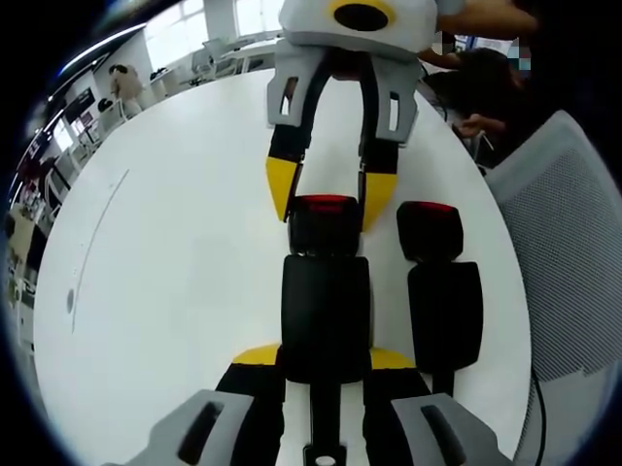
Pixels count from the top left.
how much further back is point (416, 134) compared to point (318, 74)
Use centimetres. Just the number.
14.3
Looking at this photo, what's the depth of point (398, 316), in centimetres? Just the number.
13.9
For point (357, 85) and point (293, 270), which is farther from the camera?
point (357, 85)
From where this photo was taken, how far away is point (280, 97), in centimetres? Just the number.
10.5
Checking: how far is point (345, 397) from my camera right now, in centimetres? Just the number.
11.5
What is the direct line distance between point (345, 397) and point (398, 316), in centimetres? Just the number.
7.1
